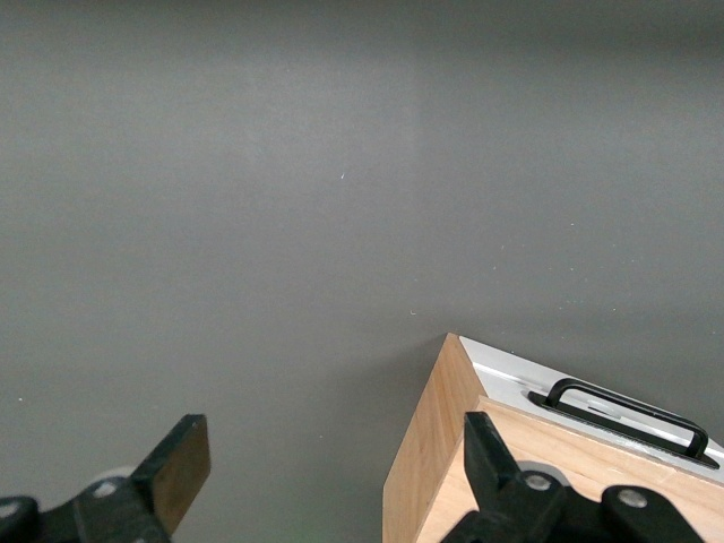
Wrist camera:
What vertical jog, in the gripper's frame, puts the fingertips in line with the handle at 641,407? down by 9.7 centimeters
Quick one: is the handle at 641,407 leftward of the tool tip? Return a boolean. false
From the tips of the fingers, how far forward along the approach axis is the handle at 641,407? 27.3 centimeters
